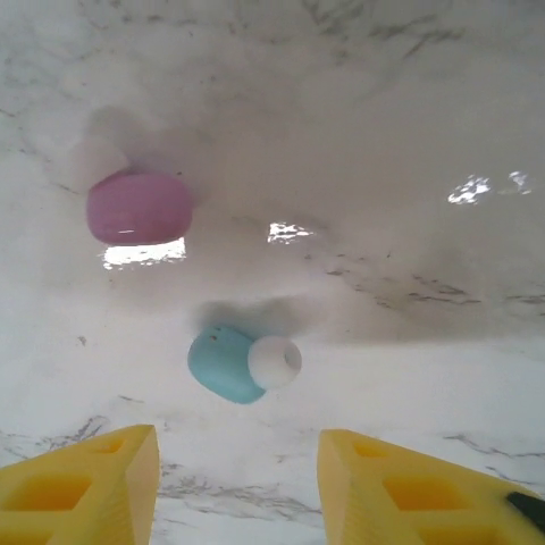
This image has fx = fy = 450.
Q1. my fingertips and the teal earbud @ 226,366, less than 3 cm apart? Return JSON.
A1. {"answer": true}

